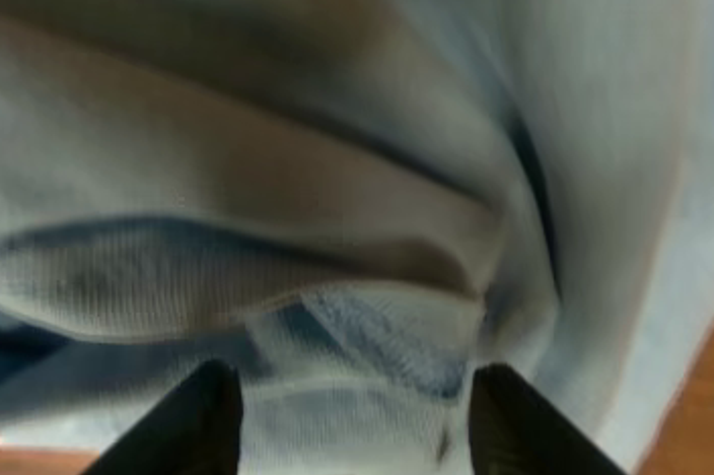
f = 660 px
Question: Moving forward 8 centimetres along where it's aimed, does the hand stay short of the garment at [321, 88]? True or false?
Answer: False

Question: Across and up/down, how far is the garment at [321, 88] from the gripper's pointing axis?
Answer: Left: 0.5 centimetres, up: 3.6 centimetres

